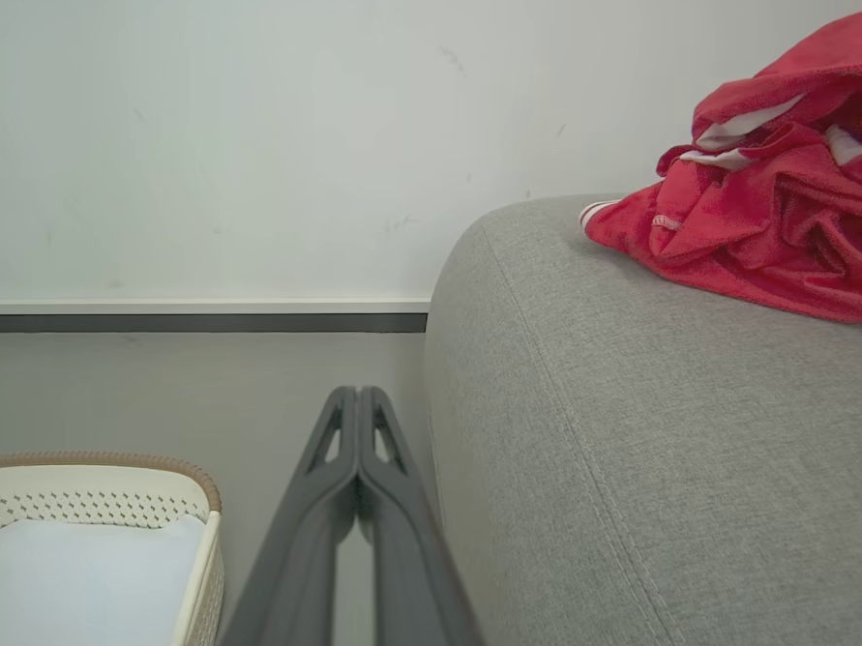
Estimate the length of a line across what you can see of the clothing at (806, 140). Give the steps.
Actual size ≈ 15.0 cm
Edges: (776, 308), (827, 24)
Apparent size = √((827 − 776)² + (308 − 24)²) = 289 px
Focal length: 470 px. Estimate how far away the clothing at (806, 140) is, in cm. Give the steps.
Distance = focal length × actual size / apparent size = 470 × 15.0 / 289 = 24.4 cm
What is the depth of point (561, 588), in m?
0.218
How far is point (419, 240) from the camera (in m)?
0.756
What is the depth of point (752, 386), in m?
0.232
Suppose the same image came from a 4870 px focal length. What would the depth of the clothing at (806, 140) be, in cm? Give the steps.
Distance = focal length × actual size / apparent size = 4870 × 15.0 / 289 = 252.8 cm
